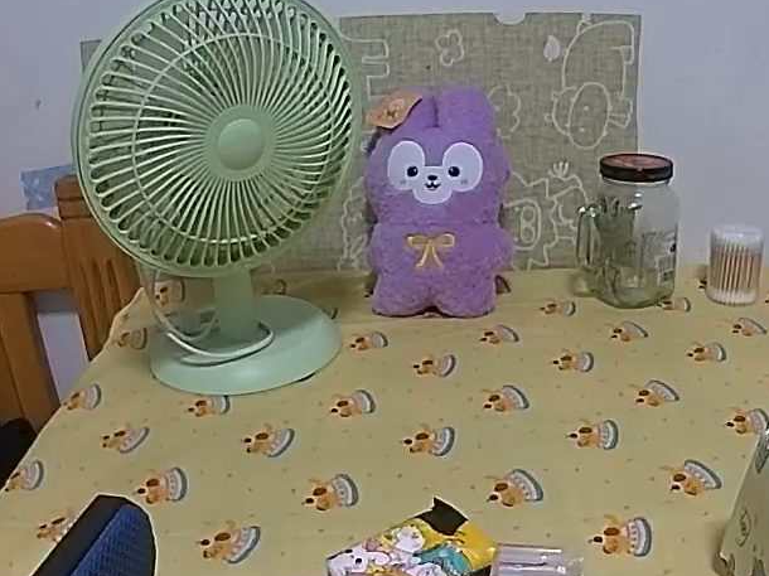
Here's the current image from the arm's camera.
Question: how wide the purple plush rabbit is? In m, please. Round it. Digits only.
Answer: 0.12

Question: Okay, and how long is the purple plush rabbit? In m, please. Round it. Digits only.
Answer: 0.21

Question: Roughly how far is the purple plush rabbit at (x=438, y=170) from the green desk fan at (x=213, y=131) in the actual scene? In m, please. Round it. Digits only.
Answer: 0.27

